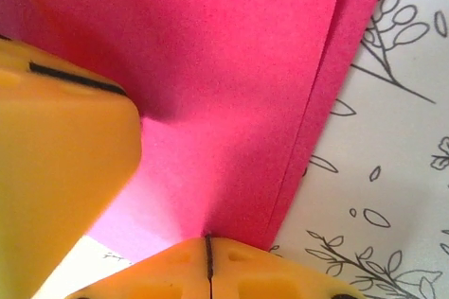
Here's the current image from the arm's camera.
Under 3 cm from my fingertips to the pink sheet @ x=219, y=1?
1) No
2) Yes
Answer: 1)
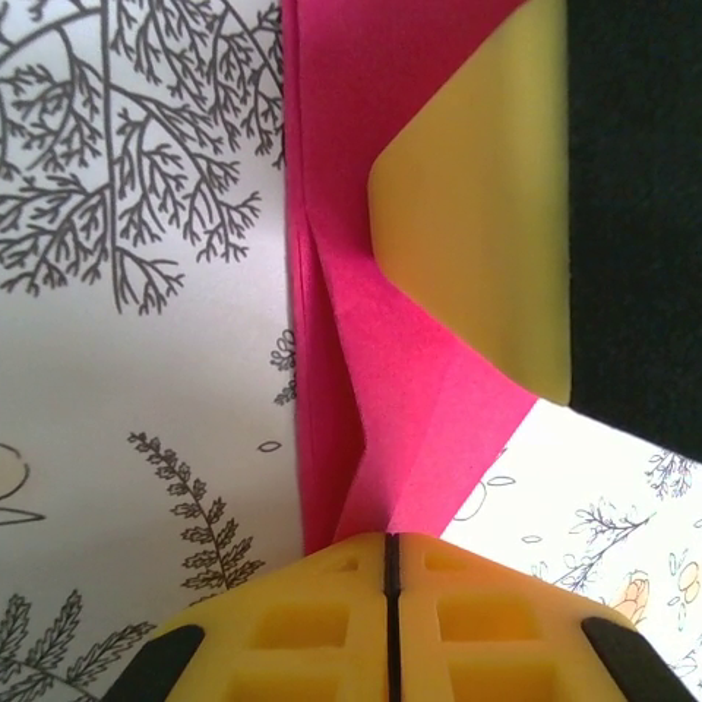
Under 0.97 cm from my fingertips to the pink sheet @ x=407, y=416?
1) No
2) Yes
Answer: 1)
